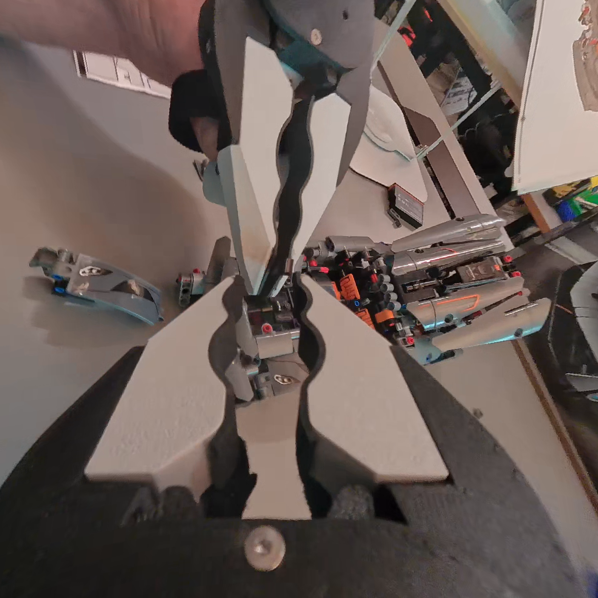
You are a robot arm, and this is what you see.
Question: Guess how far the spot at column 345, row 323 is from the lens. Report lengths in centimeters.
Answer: 10.4

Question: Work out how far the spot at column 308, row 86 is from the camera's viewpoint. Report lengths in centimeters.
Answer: 17.6

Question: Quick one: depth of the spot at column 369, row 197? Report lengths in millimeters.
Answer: 443

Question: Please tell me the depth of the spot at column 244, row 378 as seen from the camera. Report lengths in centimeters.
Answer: 20.4

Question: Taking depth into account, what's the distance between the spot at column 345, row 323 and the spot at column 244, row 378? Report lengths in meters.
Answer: 0.118

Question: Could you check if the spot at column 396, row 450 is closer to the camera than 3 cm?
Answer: no

